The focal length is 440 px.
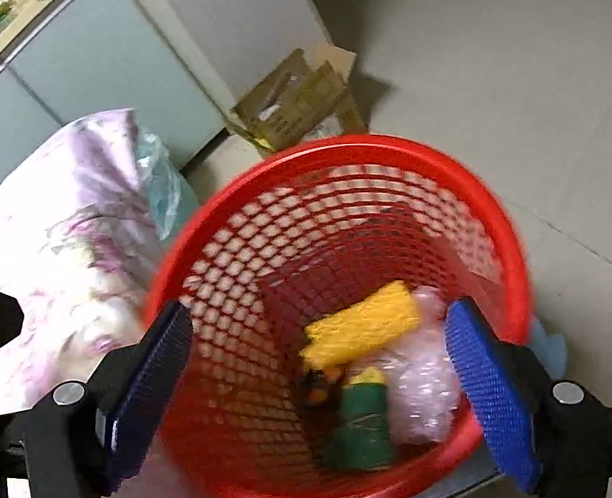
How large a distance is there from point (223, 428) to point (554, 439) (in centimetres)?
20.0

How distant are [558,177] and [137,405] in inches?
39.69

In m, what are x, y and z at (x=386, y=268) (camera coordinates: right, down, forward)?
(0.058, 0.014, 0.311)

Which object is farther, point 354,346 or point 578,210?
point 578,210

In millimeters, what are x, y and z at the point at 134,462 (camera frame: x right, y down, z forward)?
(-34, 44, 76)

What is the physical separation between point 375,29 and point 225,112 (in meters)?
0.637

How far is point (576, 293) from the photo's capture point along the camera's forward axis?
741mm

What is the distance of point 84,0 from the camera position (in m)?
0.900

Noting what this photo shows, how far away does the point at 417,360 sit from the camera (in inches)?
10.77

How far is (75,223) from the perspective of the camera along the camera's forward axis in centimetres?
31.3

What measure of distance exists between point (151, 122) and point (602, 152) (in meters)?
1.241

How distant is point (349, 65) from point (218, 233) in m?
0.874

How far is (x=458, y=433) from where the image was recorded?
0.150m

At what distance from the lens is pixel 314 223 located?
0.962 ft

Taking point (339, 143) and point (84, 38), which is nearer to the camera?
point (339, 143)

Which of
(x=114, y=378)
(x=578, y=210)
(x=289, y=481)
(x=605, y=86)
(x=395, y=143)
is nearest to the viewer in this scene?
(x=114, y=378)

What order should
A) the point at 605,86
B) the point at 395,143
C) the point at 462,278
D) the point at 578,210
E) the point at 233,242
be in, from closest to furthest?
the point at 395,143, the point at 462,278, the point at 233,242, the point at 578,210, the point at 605,86

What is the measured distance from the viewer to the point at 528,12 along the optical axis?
3.769 feet

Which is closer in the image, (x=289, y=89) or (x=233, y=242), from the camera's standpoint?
(x=233, y=242)

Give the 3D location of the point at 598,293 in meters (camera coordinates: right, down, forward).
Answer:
(0.568, 0.103, 0.719)

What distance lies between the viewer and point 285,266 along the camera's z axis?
0.999 feet

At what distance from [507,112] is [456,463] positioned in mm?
1076

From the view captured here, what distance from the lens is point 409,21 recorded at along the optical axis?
1.370 m
